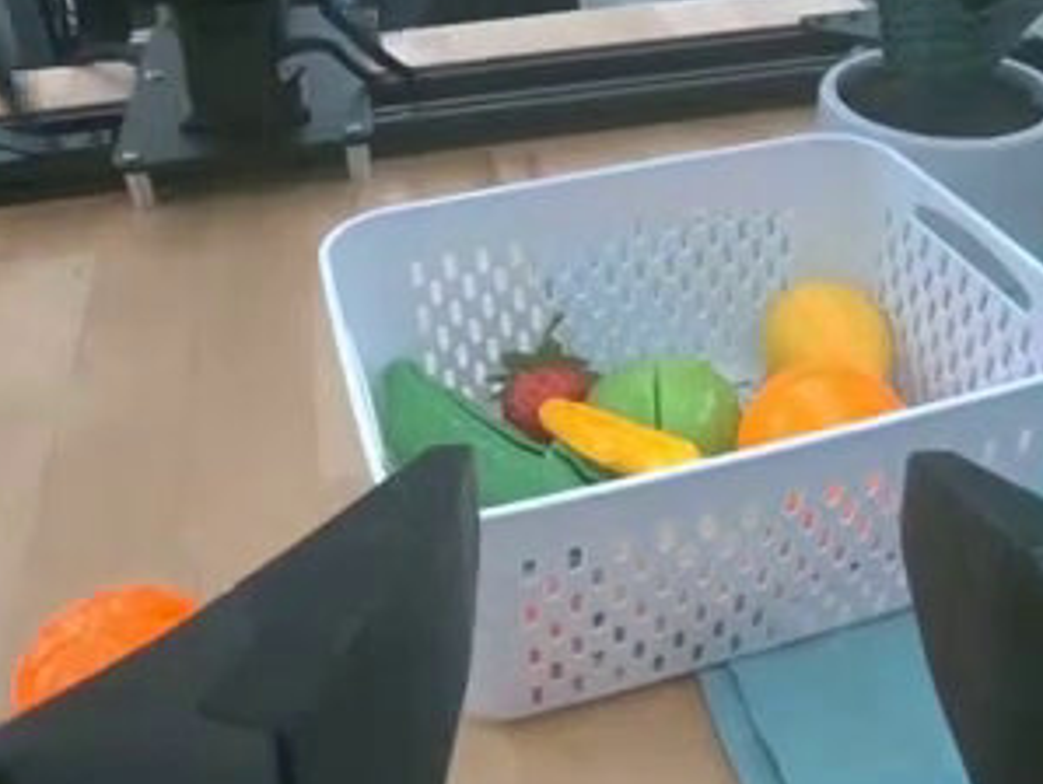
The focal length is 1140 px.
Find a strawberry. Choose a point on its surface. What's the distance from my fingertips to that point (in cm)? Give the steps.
Where the fingertips would meet: pixel (705, 517), depth ≈ 10.9 cm
Strawberry: pixel (540, 379), depth ≈ 37.4 cm
Forward = object depth - fingertip depth = 37.4 - 10.9 = 26.5 cm
Right of the fingertips ≈ -2.8 cm
Down from the fingertips ≈ 0.0 cm
Total distance = √(forward² + right² + down²) = √(26.5² + (-2.8)² + 0.0²) = 26.6 cm
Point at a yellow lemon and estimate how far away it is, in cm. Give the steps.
Position in the image: (827, 320)
Edge pixels: (764, 325), (890, 333)
Size in the image = √((890 - 764)² + (333 - 325)²) = 126 px
Actual size ≈ 4.2 cm
Depth = focal length · actual size / size in the image = 1140 · 4.2 / 126 = 38.0 cm
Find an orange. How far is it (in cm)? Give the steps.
Position in the image: (820, 397)
Edge pixels: (743, 415), (879, 381)
Size in the image = √((879 - 743)² + (415 - 381)²) = 140 px
Actual size ≈ 4.2 cm
Depth = focal length · actual size / size in the image = 1140 · 4.2 / 140 = 34.2 cm
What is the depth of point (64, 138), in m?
0.571
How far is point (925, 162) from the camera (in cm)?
42.6
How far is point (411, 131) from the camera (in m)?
0.595
